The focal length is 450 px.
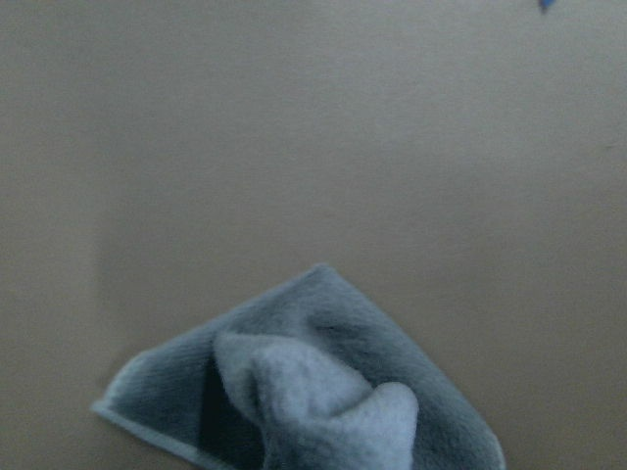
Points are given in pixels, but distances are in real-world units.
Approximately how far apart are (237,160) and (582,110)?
5.85 inches

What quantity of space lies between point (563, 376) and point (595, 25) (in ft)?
0.497

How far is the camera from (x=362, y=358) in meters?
0.188

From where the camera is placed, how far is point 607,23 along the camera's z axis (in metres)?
0.192

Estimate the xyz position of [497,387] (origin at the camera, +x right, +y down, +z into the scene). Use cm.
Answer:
(7.9, 6.7, 19.7)

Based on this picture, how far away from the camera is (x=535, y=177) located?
19.4 cm

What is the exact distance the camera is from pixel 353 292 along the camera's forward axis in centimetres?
19.2

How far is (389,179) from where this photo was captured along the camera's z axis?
7.57 inches

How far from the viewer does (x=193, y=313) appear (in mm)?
193

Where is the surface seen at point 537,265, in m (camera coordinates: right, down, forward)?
(0.096, 0.014, 0.195)

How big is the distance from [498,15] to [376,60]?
0.180 ft

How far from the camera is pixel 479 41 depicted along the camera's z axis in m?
0.191

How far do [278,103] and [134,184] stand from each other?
0.228 ft

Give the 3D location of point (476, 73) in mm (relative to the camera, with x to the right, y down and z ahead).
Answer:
(68, -68, 191)

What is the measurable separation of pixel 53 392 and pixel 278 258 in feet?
0.367

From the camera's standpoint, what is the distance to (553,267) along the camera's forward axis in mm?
196

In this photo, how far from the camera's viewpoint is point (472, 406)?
19.7 centimetres

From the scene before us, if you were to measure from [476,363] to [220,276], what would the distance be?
117mm
